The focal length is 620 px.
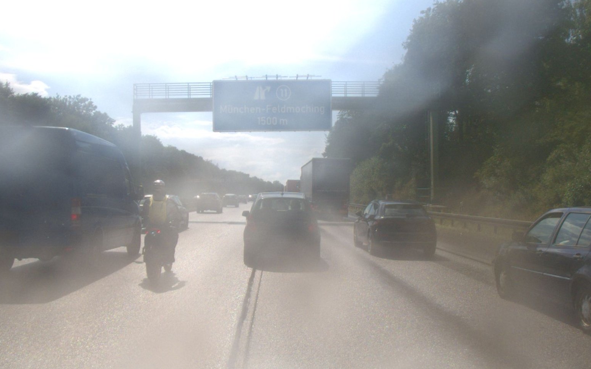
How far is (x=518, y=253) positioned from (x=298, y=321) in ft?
12.5

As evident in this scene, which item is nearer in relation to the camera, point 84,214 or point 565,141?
point 84,214

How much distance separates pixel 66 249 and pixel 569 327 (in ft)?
26.2

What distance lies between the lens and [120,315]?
311 inches

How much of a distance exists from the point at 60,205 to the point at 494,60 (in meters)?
35.5

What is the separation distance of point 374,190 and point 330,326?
6672 centimetres

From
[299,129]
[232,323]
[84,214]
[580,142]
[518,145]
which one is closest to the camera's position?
[232,323]

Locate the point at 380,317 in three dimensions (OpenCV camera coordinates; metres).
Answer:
(1.08, 1.61, 7.83)

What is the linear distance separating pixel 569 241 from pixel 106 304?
617 cm

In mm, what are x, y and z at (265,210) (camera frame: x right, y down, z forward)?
(-665, 548, 13499)

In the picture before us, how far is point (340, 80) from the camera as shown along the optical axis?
41.4 meters

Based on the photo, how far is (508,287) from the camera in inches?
373

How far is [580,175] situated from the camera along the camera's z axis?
2488 centimetres

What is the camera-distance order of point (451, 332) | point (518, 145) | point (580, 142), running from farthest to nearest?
point (518, 145) > point (580, 142) > point (451, 332)

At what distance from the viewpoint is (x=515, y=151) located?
39.0 metres

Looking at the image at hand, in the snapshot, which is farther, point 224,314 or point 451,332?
point 224,314

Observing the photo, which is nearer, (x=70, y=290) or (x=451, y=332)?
(x=451, y=332)

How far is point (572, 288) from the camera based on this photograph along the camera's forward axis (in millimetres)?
7612

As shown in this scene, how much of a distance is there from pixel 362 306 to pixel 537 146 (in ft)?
88.8

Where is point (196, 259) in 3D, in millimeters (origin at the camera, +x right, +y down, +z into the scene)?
(-2343, 1699, 14532)

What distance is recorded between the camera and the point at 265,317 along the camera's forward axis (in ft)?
25.6

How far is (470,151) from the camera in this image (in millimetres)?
48310

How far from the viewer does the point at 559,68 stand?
44.9 meters
